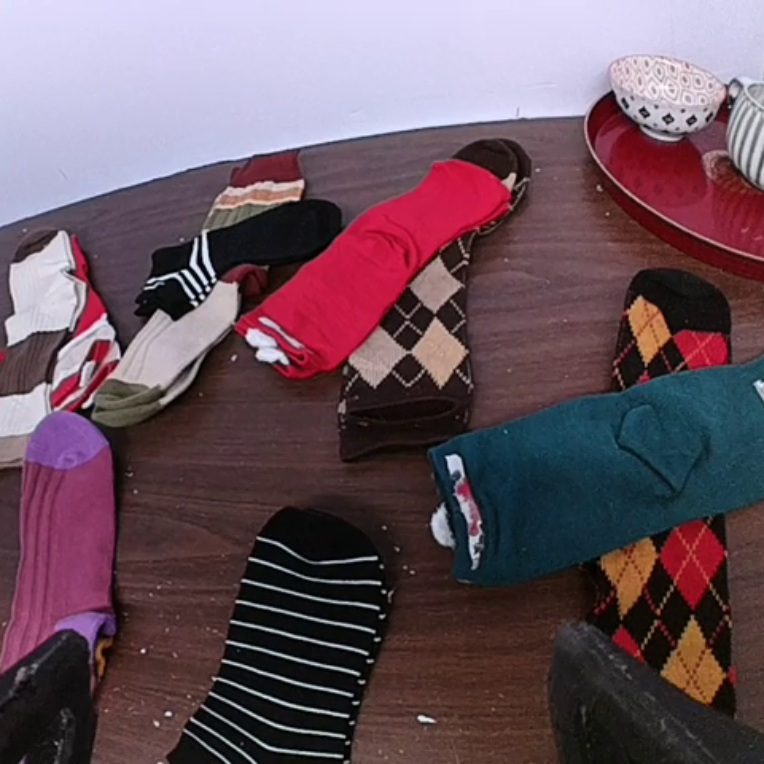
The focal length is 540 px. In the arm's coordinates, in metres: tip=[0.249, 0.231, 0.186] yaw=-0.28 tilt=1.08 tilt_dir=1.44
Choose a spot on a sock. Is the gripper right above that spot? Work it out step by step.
Sock: pixel (304, 635)
Spot straight below the gripper: (423, 702)
Offset right in the picture ≈ -0.057 m
Offset up in the picture ≈ 0.040 m
Picture right, in the arm's axes = (cos(yaw), sin(yaw)) = (cos(-0.28), sin(-0.28)) = (0.961, -0.276)
Picture up, in the arm's axes = (-sin(yaw), cos(yaw)) = (0.276, 0.961)
Move = offset right × picture right + offset up × picture up = -0.057 × (0.961, -0.276) + 0.040 × (0.276, 0.961) = (-0.044, 0.054) m
Goal = tip + move = (0.249, 0.231) + (-0.044, 0.054) = (0.205, 0.285) m
Distance to move = √((-0.044)² + 0.054²) = 0.070 m
Lined up (within 0.02 m)? 0.070 ≥ 0.02, so no
